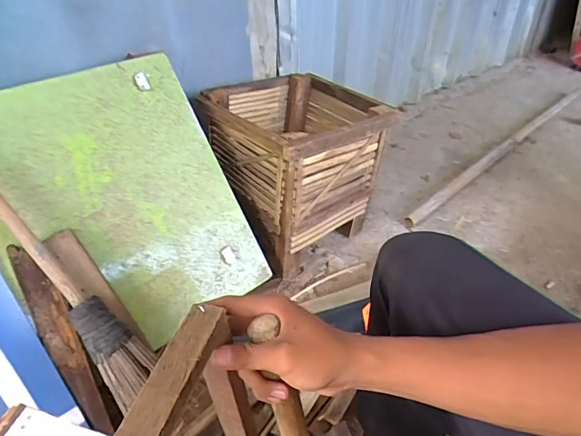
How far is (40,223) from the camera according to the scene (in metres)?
0.786

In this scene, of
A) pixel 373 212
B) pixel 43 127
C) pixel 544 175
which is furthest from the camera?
pixel 544 175

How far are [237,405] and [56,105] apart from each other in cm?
68.3

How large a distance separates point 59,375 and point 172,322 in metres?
0.223

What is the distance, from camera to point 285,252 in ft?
3.440

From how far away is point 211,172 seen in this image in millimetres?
952

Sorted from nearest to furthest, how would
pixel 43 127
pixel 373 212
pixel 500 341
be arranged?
pixel 500 341 → pixel 43 127 → pixel 373 212

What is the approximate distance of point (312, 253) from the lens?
45.96 inches

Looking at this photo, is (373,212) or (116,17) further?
(373,212)

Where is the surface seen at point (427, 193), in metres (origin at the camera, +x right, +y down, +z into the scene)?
(0.480, -0.087, 1.494)

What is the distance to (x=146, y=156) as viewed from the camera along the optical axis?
0.885 m

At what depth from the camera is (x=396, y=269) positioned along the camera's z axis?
0.461 m

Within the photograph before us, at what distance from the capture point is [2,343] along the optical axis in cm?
72.8

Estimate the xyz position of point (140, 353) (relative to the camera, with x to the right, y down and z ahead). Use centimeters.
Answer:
(-26.5, 23.9, 75.5)

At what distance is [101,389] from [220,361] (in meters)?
0.543

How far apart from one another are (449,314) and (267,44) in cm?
93.3

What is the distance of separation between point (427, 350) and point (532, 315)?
0.427ft

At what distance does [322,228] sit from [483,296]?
2.209ft

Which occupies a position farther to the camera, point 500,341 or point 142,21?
point 142,21

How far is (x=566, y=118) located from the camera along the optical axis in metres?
2.041

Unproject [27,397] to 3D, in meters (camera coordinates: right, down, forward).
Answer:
(-0.445, 0.305, 0.722)

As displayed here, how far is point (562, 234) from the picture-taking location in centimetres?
129.2

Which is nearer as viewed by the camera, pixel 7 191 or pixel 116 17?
pixel 7 191
